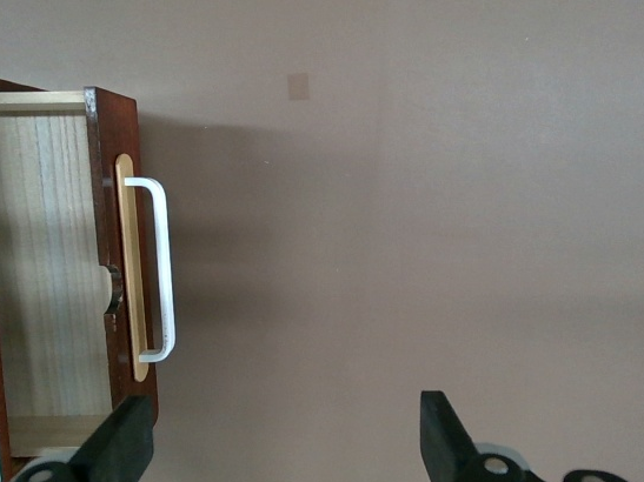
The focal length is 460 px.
Input: camera to the spot at (x=38, y=159) distance pls
[millimeters]
Output: Close to 380 millimetres.
Input: camera to the spot at (x=60, y=281) distance pls
[millimeters]
Output: Close to 402 millimetres.
Input: camera to the spot at (x=575, y=401) distance pls
[millimeters]
Output: Close to 573 millimetres.
Input: camera to the spot at (x=105, y=389) distance pls
[millimeters]
Output: Close to 420 millimetres.
